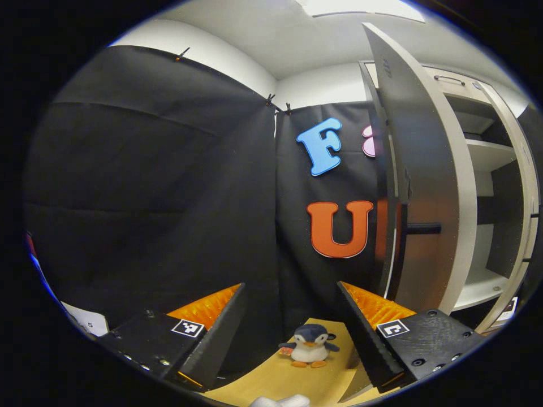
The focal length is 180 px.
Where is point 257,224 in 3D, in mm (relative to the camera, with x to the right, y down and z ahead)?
(-71, 116, 865)

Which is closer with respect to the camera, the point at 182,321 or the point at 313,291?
the point at 182,321

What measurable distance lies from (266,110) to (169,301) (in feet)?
3.859

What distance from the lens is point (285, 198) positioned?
98.0 cm

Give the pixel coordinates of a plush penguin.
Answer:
(309, 346)

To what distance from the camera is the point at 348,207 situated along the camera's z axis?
32.65 inches

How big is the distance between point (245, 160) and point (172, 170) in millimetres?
358

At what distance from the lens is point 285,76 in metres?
1.695

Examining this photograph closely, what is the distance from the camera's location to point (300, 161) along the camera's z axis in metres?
0.991

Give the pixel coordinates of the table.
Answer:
(293,381)

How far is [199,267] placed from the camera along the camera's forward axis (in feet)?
2.045

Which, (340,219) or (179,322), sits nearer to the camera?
(179,322)

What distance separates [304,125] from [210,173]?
2.221 feet

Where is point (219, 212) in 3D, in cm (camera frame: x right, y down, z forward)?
(-21.1, 4.0, 71.3)

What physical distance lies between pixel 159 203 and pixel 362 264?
0.934m

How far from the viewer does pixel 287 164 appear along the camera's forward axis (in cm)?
100.0

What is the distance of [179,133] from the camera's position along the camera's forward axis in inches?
22.50

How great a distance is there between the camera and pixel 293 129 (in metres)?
1.036

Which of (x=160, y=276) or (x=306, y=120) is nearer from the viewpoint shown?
(x=160, y=276)
